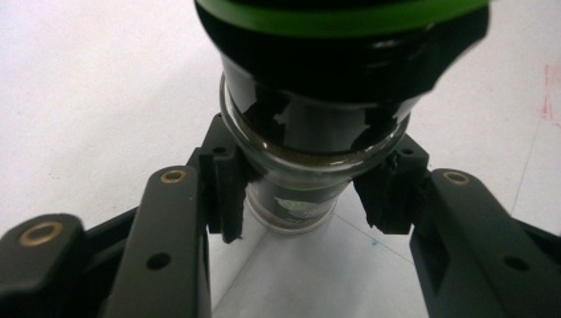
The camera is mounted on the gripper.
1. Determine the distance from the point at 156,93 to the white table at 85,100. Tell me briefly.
Around 1.5 inches.
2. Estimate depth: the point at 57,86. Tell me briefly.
Roughly 6.1 inches.
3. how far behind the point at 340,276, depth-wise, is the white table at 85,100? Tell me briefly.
Close to 1.2 inches.
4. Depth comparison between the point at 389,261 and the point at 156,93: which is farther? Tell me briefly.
The point at 156,93 is further.
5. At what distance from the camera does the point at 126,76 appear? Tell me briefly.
The depth is 6.2 inches.
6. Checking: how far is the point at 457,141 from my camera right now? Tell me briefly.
The point at 457,141 sits about 5.9 inches away.
